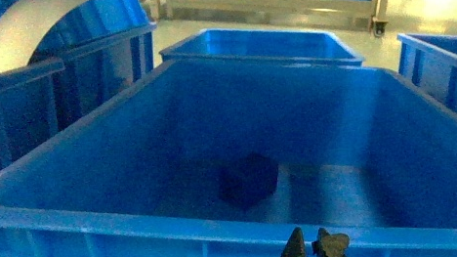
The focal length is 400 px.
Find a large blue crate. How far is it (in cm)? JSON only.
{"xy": [257, 43], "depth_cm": 98.5}
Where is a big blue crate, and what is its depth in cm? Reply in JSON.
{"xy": [446, 66], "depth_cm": 71.7}
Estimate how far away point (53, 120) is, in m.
0.523
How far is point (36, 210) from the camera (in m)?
0.181
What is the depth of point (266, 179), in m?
0.510
